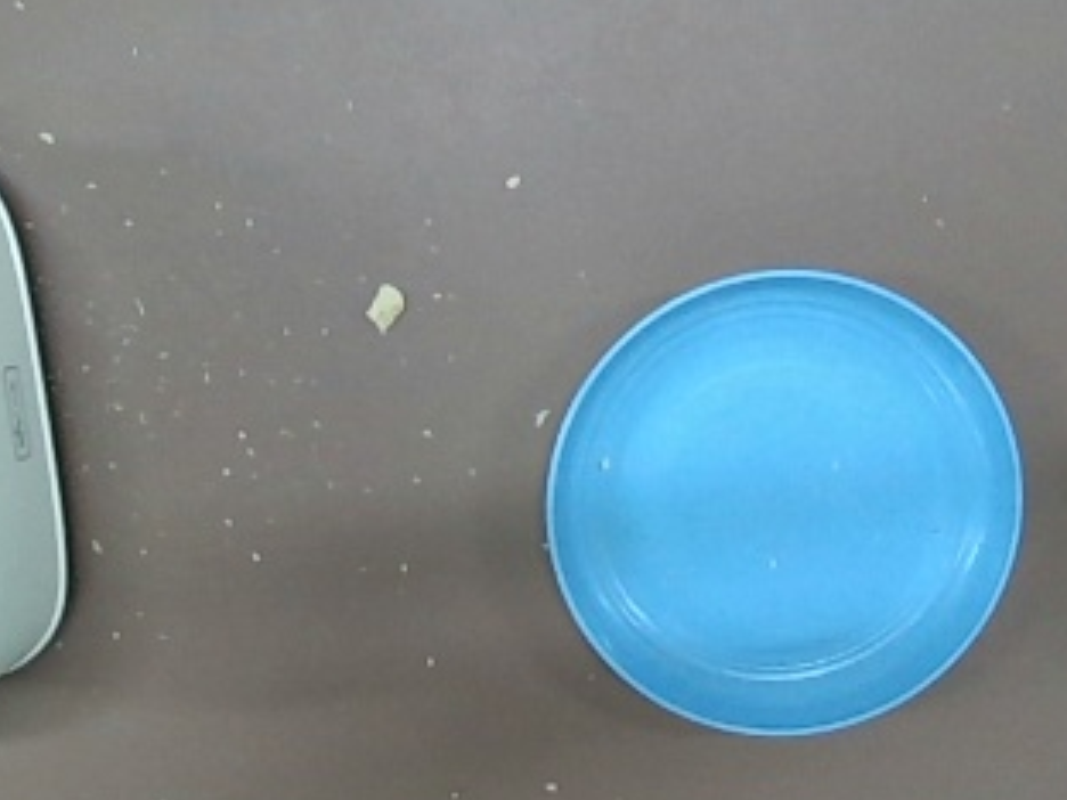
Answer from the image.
<question>Which side of the plate near (781, 459) do I nudge, left or right, so it ends up farther from the middle of the image?
(A) right
(B) left</question>
<answer>B</answer>
<question>The plate near (781, 459) lands on which side, right or left, if the image is flipped side-to-side?
(A) right
(B) left</question>
<answer>B</answer>
